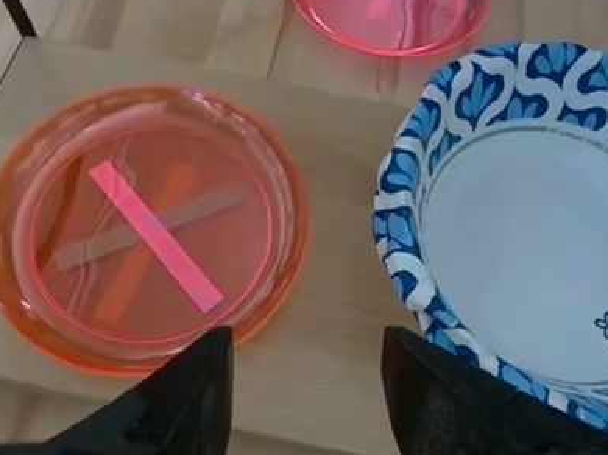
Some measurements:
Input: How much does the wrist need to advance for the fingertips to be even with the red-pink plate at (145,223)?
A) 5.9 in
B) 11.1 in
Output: A
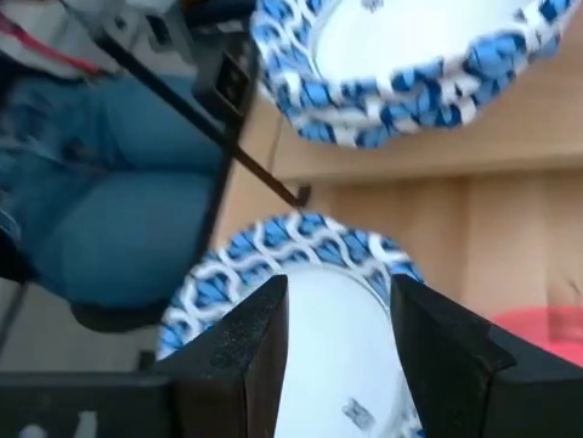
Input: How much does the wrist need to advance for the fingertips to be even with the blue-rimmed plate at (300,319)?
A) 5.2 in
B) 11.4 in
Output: A
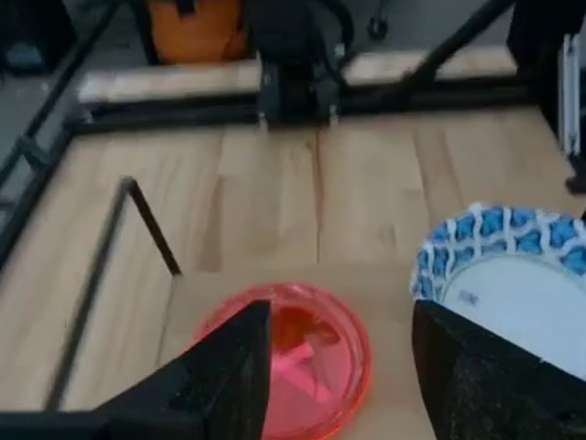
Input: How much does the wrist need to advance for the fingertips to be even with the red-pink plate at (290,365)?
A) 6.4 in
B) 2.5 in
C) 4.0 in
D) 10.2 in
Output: D
